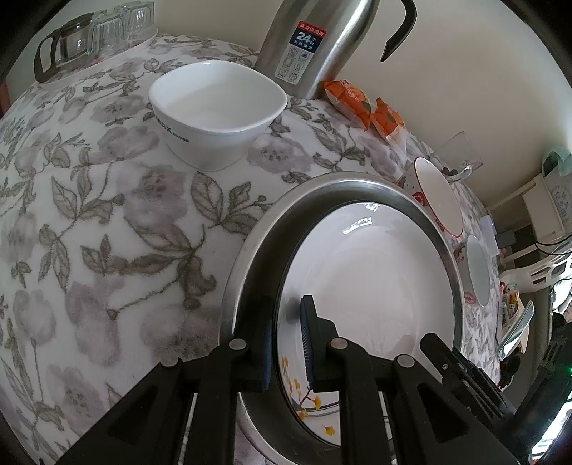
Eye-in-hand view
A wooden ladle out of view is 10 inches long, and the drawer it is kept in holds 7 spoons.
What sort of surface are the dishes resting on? a table with a floral cover
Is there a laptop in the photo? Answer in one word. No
Tell me whether the spot at pixel 265,159 is closer to the camera than the spot at pixel 187,292. Return JSON. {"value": false}
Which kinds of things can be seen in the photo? bowls, a plate, a metal basin, a flask, glasses, orange packets
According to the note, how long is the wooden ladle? 10 inches
